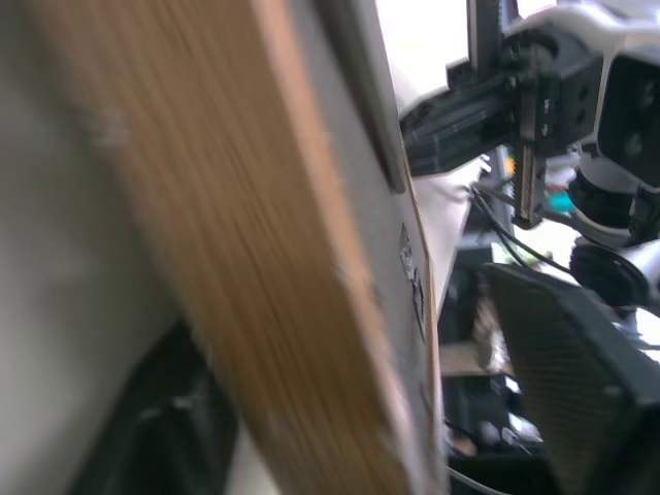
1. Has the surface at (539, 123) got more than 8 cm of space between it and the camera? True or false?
True
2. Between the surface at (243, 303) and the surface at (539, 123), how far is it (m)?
0.160
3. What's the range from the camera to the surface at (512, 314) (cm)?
8.5
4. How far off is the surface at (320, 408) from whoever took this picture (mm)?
61
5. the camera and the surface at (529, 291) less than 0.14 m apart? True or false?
True
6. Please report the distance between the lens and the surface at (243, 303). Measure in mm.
58
